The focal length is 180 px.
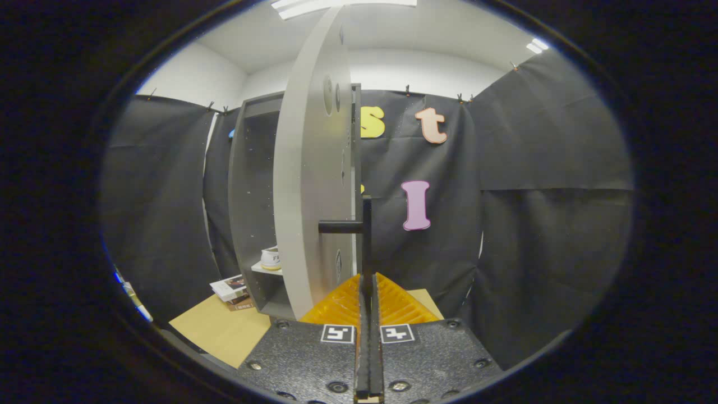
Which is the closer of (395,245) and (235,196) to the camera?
(235,196)

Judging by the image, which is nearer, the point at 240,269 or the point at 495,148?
the point at 240,269

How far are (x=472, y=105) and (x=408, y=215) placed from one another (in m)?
0.987

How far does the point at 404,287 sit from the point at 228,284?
105.8 cm

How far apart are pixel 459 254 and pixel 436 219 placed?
32.7 centimetres

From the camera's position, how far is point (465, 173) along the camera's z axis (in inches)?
38.64

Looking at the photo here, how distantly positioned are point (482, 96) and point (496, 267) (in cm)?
120.6

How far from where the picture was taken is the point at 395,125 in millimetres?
999

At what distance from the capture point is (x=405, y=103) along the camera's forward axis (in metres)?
0.987

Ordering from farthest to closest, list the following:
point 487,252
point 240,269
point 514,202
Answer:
point 487,252 > point 514,202 > point 240,269

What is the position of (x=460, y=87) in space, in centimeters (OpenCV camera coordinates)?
(76.7, -106.2, 96.9)

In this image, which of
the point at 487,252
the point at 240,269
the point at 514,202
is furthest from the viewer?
the point at 487,252

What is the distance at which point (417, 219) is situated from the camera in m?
1.016

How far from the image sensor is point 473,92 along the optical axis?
3.139ft

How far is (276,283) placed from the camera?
654 mm

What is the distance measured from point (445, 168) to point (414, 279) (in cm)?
82.5

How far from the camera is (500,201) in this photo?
80.3 centimetres

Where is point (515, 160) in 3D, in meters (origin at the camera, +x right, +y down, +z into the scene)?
(0.755, -0.250, 0.634)

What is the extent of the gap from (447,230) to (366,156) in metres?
0.704

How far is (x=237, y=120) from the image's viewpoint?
0.415m

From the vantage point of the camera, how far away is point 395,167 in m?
1.012

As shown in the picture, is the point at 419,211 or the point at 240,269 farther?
the point at 419,211

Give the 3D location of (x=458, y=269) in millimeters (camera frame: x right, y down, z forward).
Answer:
(626, 497, 1007)
